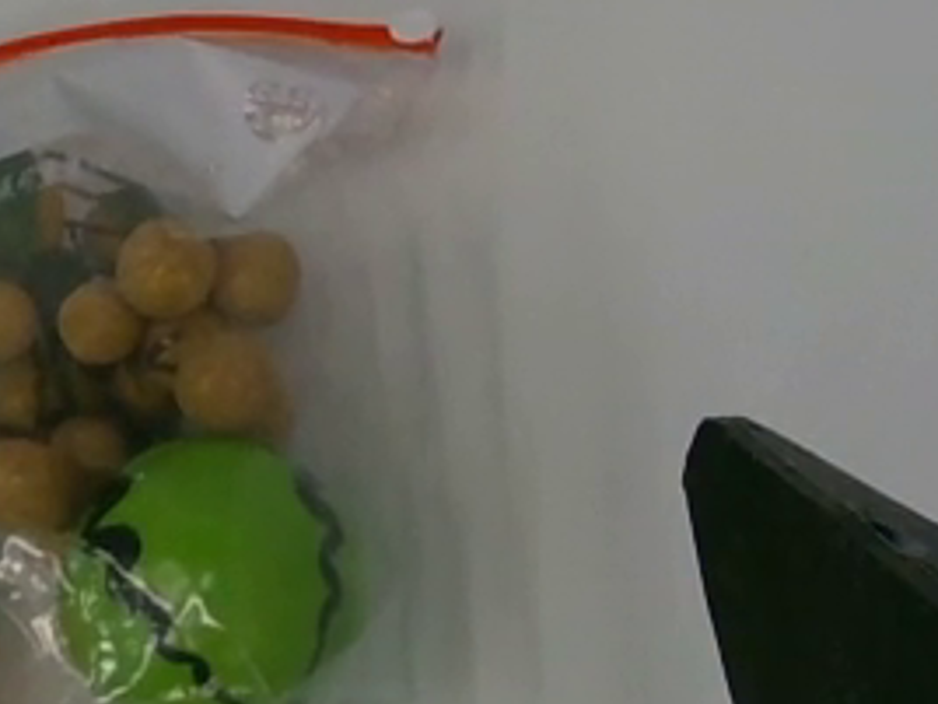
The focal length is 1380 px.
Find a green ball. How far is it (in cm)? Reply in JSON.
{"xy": [211, 600], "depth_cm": 34.0}
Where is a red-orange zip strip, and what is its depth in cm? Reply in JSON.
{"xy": [341, 33], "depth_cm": 47.6}
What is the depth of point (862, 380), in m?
0.395
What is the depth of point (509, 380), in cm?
42.5
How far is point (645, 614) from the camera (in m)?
0.388
